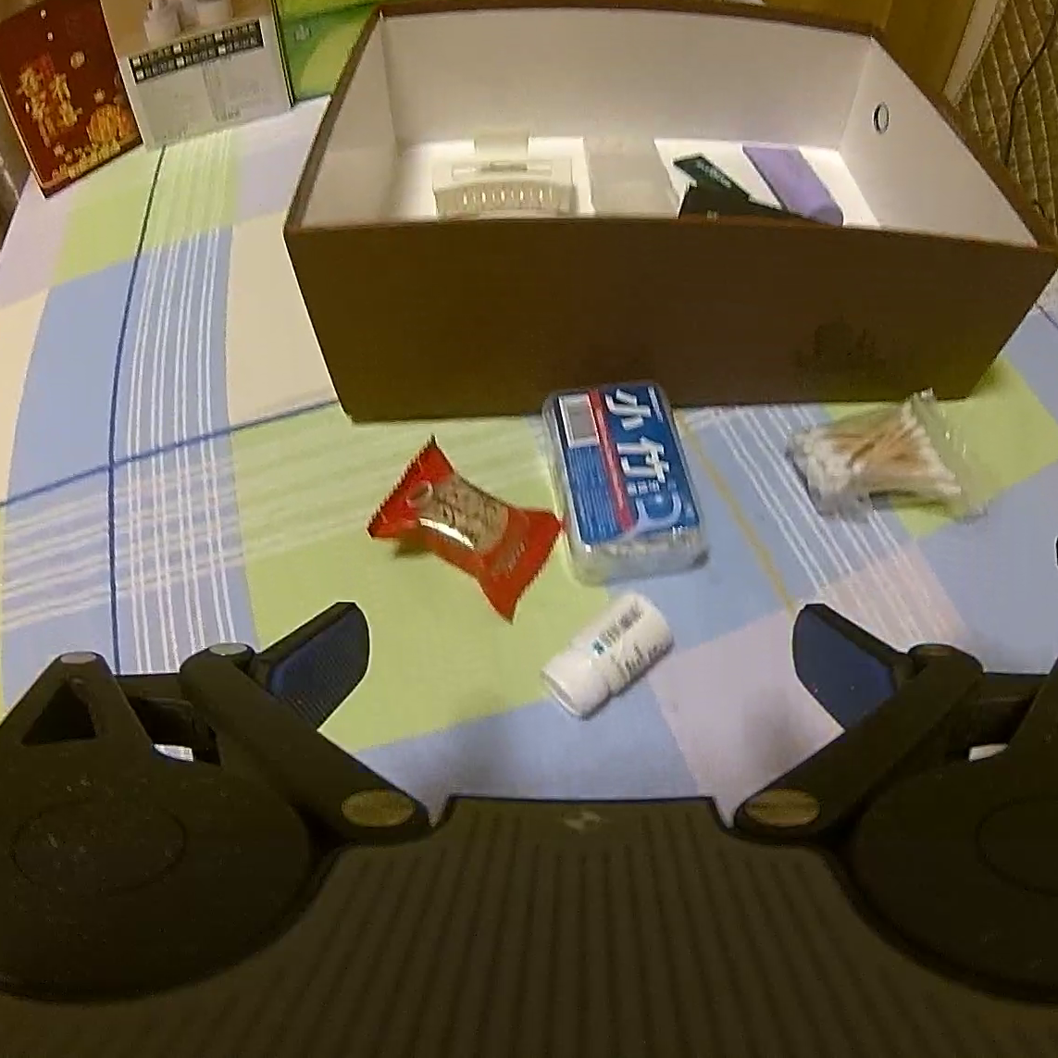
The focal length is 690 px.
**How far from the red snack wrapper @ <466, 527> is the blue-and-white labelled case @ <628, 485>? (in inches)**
Approximately 2.6 in.

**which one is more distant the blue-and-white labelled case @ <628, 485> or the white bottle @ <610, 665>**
The blue-and-white labelled case is further.

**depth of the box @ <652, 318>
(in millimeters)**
280 mm.

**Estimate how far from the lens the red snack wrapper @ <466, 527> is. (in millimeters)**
Depth: 268 mm.

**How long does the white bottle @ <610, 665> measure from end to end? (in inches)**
It measures roughly 2.0 in.

